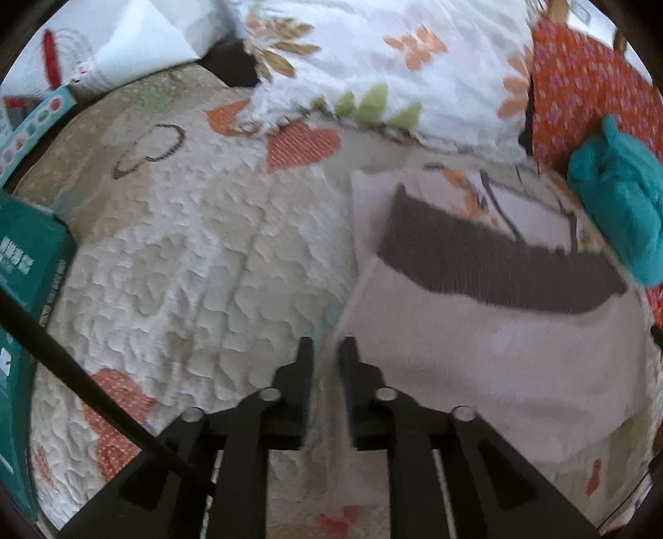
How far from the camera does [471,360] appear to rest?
141 mm

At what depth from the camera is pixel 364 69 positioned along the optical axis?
0.730 feet

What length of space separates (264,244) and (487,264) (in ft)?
0.587

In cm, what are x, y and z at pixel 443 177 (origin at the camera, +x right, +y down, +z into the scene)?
(12.4, -10.9, 23.9)

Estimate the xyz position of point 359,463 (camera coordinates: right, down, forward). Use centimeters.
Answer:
(1.8, 10.6, 11.8)

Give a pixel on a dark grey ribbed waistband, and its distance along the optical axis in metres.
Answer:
[477,257], 0.180 metres

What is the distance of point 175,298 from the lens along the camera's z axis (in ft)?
0.520

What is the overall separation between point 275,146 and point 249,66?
242 mm

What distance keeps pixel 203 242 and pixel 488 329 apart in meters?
0.222

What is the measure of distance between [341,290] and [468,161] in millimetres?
244

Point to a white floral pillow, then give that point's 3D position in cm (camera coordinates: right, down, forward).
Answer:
[373, 71], at (5.3, -24.1, 22.1)

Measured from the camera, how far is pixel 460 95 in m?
0.220

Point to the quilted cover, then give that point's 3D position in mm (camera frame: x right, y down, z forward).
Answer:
(187, 257), at (-109, -16, 176)

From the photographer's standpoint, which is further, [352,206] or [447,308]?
[352,206]

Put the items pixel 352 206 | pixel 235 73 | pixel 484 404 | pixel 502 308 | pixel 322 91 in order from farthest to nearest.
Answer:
pixel 235 73 → pixel 322 91 → pixel 352 206 → pixel 502 308 → pixel 484 404

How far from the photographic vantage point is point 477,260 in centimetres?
17.9

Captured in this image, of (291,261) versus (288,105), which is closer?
(291,261)

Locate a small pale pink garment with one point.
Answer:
(489, 365)

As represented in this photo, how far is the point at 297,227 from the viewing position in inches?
8.00

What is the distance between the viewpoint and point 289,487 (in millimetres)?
111

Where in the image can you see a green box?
[29, 265]

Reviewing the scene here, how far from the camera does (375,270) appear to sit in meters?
0.173
